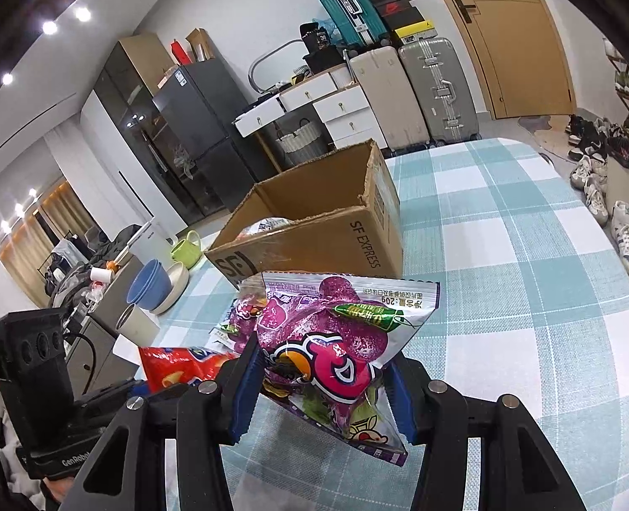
From the camera, the surface at <375, 149> is more distant than the purple packet @ <330, 344> by 0.187 metres.
From the camera, the surface at <138, 154> is more distant than the surface at <290, 370> by 2.602 metres.
From the camera, the surface at <398, 62> is more distant than the surface at <300, 186> by 0.927 metres.
The range from the camera to the surface at <342, 406> is 0.086 metres.
Taking depth into account, the purple packet @ <330, 344> and the surface at <264, 340> are 0.028 metres apart.
